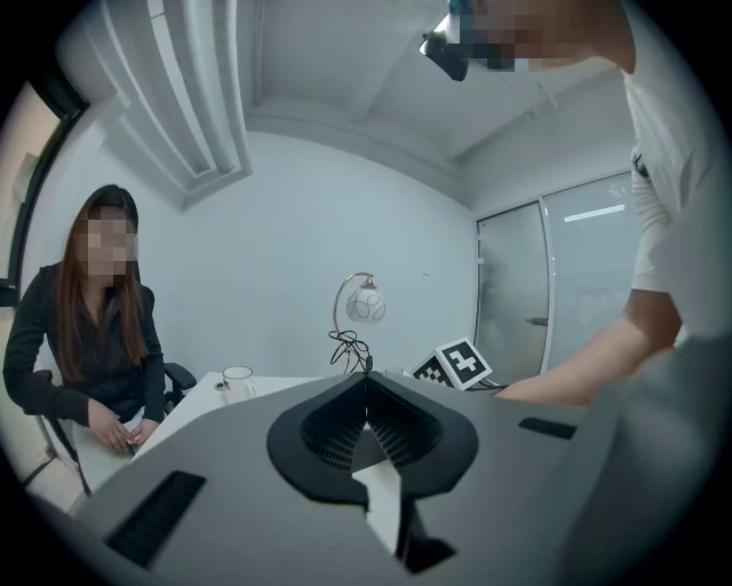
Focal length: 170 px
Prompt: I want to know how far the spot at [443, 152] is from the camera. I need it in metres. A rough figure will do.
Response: 2.11

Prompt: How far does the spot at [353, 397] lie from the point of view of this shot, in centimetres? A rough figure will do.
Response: 9

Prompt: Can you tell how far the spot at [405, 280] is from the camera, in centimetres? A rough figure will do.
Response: 163

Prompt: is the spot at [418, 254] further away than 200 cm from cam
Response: No.

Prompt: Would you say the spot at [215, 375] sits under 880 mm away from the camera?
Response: Yes.

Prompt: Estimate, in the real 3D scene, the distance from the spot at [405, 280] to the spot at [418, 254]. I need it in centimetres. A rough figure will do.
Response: 32

